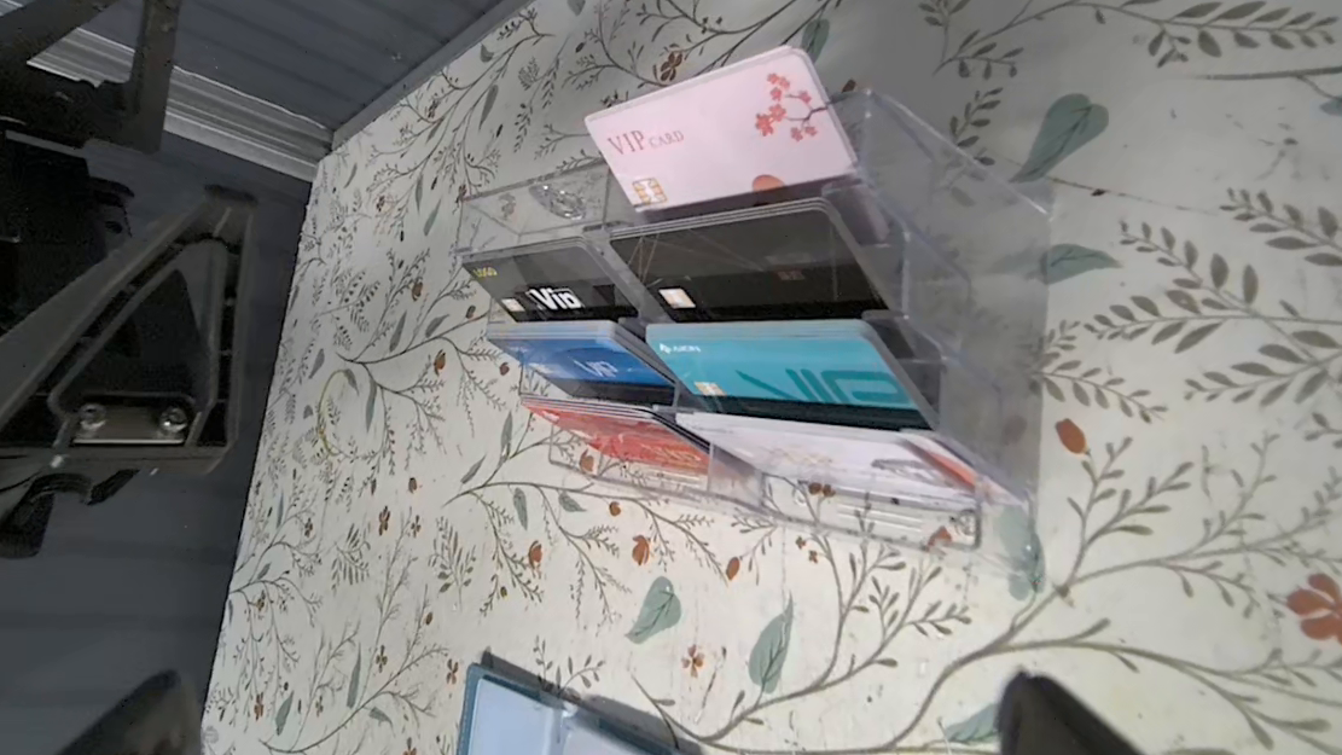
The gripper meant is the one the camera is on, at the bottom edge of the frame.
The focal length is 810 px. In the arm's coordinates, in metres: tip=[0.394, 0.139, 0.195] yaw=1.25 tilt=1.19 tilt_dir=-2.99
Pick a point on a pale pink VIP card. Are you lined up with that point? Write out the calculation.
Pale pink VIP card: at (737, 132)
Going straight down, the gripper lands at: (1151, 722)
Gap right in the picture ≈ -0.029 m
Gap up in the picture ≈ 0.134 m
Picture right, in the arm's axes = (cos(yaw), sin(yaw)) = (cos(1.25), sin(1.25)) = (0.315, 0.949)
Picture up, in the arm's axes = (-sin(yaw), cos(yaw)) = (-0.949, 0.315)
Move = gap right × picture right + gap up × picture up = -0.029 × (0.315, 0.949) + 0.134 × (-0.949, 0.315) = (-0.136, 0.015) m
New position = tip + move = (0.394, 0.139) + (-0.136, 0.015) = (0.258, 0.154) m
Distance to move = √((-0.136)² + 0.015²) = 0.137 m
Lined up (within 0.02 m)? 0.137 ≥ 0.02, so no
